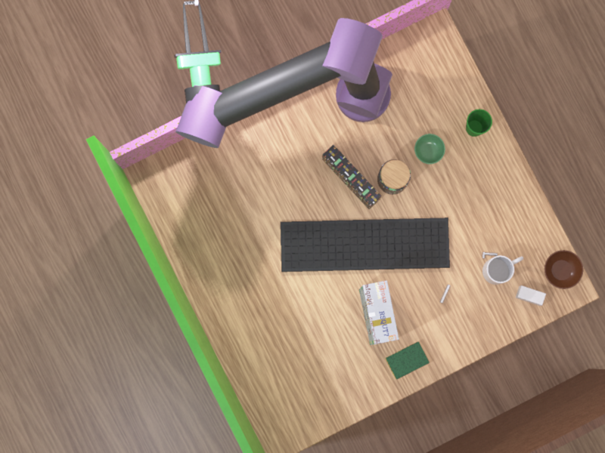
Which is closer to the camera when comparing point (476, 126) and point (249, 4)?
point (476, 126)

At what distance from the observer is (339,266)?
3.624 metres

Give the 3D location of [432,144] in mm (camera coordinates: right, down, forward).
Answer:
(339, -213, 3666)

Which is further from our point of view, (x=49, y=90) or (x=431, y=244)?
(x=49, y=90)

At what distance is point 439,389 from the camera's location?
4.290 metres

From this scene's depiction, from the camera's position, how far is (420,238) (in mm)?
3631

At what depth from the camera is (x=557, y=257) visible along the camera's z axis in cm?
363.2

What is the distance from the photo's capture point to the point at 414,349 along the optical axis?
3.597 metres

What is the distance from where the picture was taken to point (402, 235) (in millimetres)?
3634

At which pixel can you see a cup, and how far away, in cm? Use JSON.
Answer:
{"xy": [478, 122], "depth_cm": 367.1}

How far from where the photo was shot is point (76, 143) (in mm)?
4357

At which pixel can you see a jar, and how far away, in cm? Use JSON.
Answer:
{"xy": [393, 177], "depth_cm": 354.7}

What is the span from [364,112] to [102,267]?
1152mm

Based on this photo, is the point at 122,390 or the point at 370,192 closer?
the point at 370,192

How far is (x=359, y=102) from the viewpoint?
3.529 meters

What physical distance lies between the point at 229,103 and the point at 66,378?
138.2cm

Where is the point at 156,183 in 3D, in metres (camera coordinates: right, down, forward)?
(-0.378, -0.113, 3.660)

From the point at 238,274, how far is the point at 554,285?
0.811m

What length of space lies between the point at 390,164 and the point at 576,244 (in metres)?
1.019
